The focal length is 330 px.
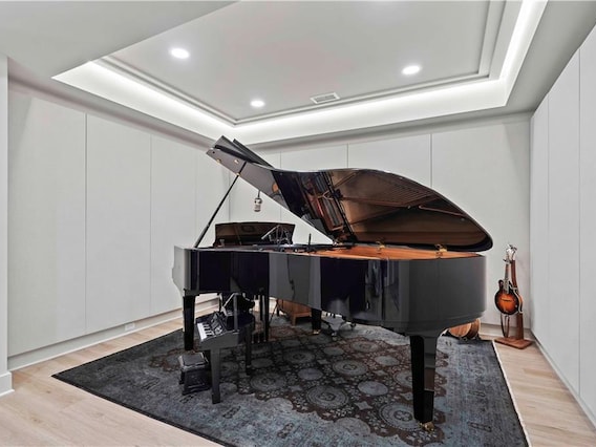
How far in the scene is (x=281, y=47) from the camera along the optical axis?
270cm

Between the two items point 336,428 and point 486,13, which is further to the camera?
point 486,13

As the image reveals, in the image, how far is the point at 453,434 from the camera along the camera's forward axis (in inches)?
73.0

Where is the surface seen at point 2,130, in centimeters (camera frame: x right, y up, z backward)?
(-205, 64, -221)

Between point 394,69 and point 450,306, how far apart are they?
2285mm

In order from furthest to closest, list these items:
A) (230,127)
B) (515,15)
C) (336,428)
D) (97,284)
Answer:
(230,127) → (97,284) → (515,15) → (336,428)

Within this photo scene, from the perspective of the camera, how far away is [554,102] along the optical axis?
2.63 meters

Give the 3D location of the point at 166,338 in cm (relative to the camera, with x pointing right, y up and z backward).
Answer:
(-133, -116, -330)

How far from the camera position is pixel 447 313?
1.82m

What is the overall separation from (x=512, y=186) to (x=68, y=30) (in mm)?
4042

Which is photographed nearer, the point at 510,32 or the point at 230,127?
the point at 510,32

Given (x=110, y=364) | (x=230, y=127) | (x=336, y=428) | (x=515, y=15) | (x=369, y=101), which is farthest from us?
(x=230, y=127)

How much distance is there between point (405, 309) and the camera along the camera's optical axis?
5.75 ft

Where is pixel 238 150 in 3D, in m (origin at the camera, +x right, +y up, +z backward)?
(-0.45, 0.55, -2.48)

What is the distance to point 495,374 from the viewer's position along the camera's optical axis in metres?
2.64

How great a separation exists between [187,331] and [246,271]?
1.05 metres

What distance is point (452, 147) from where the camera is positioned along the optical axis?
3802 millimetres

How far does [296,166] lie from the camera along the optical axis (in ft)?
15.4

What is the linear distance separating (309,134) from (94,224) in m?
2.66

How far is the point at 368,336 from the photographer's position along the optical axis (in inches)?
136

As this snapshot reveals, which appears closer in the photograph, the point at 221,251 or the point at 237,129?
the point at 221,251

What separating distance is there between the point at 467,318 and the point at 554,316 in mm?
1239

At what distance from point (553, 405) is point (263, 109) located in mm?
3850
